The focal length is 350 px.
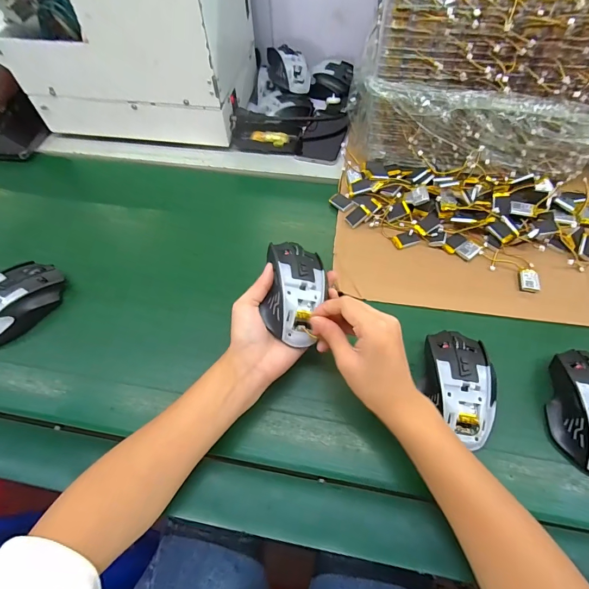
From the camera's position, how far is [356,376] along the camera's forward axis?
297 mm

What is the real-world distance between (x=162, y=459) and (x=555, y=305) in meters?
0.46

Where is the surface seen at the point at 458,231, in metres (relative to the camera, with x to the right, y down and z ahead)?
(0.219, -0.085, 0.469)

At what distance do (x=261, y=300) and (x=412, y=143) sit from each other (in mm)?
335

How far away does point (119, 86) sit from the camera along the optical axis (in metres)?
0.53

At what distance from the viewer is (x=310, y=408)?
0.36 m

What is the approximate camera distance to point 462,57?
408mm

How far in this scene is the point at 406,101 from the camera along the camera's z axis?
443mm

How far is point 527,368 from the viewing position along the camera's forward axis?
1.471 ft

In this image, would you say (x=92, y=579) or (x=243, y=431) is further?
(x=243, y=431)

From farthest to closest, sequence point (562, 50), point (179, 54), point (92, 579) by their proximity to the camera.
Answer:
point (179, 54)
point (562, 50)
point (92, 579)

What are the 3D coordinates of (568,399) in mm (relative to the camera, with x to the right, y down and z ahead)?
(265, 101, 340)

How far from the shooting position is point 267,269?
352 mm

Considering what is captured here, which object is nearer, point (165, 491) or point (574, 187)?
point (165, 491)

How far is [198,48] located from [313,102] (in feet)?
0.82

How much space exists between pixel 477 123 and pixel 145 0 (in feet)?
1.43

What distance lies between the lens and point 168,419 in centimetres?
29.9

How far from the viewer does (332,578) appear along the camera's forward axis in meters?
0.39

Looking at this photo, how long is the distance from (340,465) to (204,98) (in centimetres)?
51.8

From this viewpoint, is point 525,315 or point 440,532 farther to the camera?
point 525,315

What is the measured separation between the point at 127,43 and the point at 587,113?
0.59 m

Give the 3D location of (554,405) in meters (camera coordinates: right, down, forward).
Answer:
(0.258, 0.110, 0.348)

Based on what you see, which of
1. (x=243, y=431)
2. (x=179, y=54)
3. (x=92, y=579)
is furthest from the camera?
(x=179, y=54)
